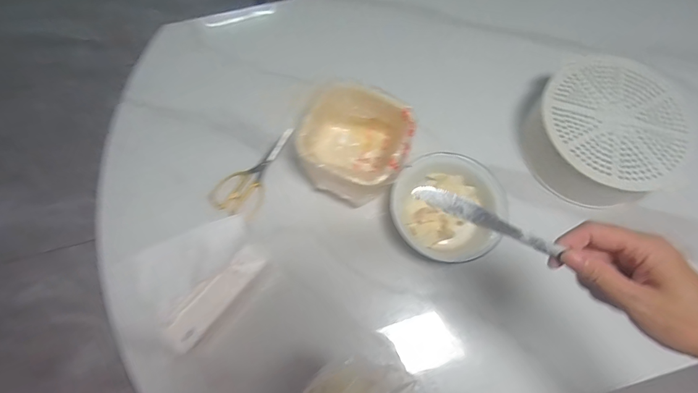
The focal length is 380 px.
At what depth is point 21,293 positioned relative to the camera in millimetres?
1290

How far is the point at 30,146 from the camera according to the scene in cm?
144.4

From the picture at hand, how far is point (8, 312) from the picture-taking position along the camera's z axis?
1.266 m

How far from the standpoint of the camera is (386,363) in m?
0.568

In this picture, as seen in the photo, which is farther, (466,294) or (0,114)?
(0,114)

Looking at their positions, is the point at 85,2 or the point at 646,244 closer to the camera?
the point at 646,244

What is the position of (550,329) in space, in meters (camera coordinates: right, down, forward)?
(0.308, 0.204, 0.580)

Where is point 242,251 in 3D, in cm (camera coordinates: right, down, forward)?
(-15.2, 7.8, 54.1)

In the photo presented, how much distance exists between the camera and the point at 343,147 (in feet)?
2.193

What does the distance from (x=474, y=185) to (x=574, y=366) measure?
30.4 cm

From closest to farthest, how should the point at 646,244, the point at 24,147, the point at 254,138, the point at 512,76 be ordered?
1. the point at 646,244
2. the point at 254,138
3. the point at 512,76
4. the point at 24,147

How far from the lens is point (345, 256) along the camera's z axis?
62.2cm

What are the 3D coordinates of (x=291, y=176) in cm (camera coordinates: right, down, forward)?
(-10.0, -3.5, 66.1)

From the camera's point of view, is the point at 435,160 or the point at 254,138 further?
the point at 254,138

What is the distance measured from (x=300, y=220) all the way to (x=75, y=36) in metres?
1.510

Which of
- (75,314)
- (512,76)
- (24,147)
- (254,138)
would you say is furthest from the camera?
(24,147)

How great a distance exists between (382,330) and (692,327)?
14.95 inches

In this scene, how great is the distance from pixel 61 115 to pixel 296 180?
52.29 inches

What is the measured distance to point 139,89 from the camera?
0.706 m

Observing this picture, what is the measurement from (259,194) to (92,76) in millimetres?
1277

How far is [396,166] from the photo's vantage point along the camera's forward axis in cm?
57.3

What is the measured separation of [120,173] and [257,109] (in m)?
0.258

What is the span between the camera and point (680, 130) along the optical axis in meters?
0.594
